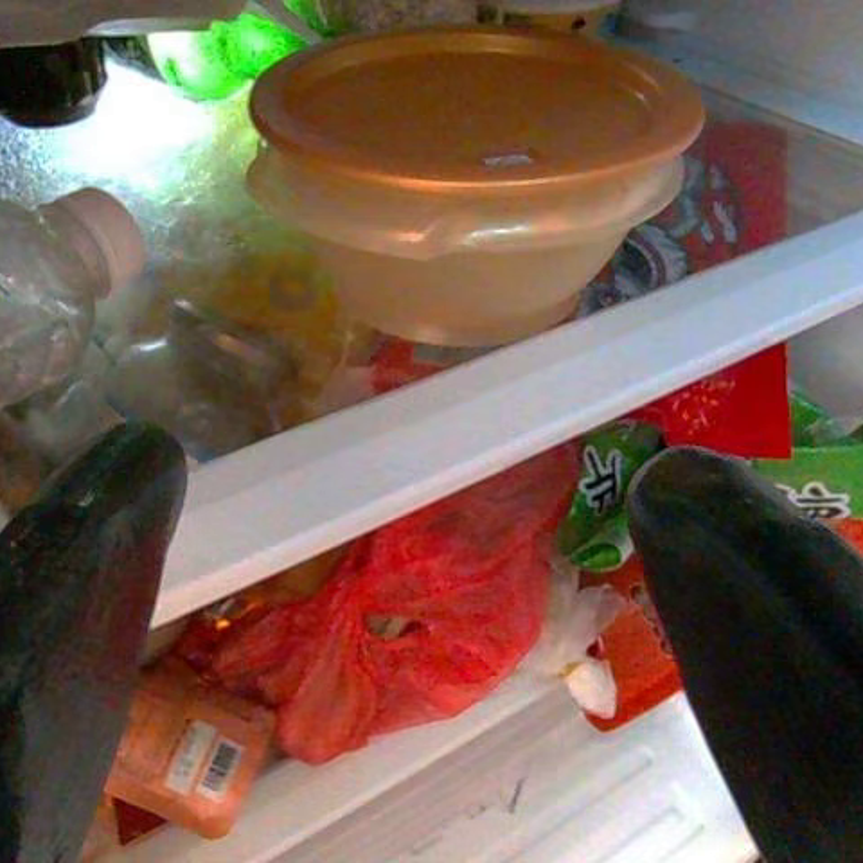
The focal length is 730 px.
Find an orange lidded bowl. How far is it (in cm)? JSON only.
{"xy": [473, 162], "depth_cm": 18.0}
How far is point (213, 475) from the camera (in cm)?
18.6
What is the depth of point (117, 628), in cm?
7.7
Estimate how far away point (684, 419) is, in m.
0.321
